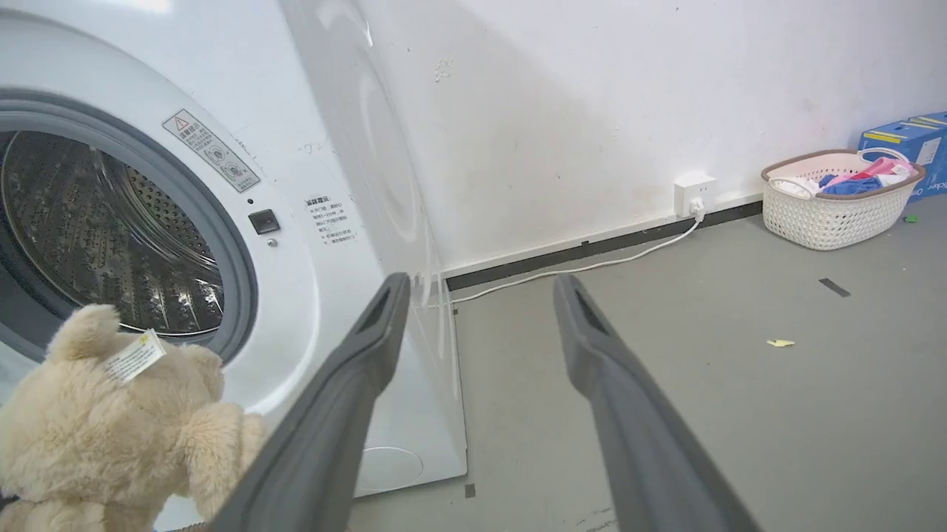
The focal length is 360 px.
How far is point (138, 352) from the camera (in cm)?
23.7
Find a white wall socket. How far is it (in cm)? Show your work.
Pixel: (695, 185)
Opposite edges: (674, 195), (716, 195)
Apparent size = 716 - 674 = 42 px
Physical size ≈ 11.2 cm
Distance from the camera = focal length * physical size / apparent size = 360 * 11.2 / 42 = 96.0 cm
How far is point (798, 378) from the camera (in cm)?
57.9
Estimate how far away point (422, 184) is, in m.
0.877
